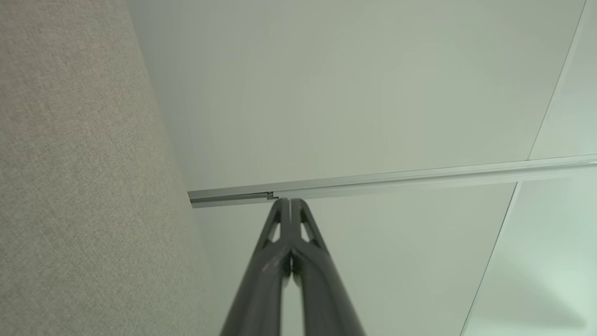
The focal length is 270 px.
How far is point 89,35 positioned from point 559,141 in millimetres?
1076

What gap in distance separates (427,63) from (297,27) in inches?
12.45

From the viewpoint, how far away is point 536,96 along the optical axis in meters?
0.70

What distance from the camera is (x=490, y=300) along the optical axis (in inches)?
42.37

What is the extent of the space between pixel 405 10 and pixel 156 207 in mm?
628

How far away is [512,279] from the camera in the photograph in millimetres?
1023

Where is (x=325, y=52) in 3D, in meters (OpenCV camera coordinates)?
(0.061, -0.262, 0.633)

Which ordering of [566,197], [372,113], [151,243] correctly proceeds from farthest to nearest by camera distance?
[566,197] > [372,113] > [151,243]

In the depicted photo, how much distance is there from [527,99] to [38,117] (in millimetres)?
950

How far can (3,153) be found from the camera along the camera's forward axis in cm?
14.3

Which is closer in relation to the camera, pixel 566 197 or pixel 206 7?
pixel 206 7

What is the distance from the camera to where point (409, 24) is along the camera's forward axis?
0.61m

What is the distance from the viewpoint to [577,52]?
655 millimetres

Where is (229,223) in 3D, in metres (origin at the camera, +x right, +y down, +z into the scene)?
(-0.212, 0.171, 0.823)

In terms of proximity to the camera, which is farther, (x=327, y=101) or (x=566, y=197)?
(x=566, y=197)

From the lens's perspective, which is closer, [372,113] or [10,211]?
[10,211]

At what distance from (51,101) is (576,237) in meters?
1.45

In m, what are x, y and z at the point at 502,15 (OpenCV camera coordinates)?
(0.463, -0.346, 0.617)

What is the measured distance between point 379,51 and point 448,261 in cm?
76.7

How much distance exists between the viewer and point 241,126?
691mm

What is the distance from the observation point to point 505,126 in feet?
2.42

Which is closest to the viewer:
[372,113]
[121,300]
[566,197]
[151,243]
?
[121,300]

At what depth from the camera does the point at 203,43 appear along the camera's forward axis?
60.7cm
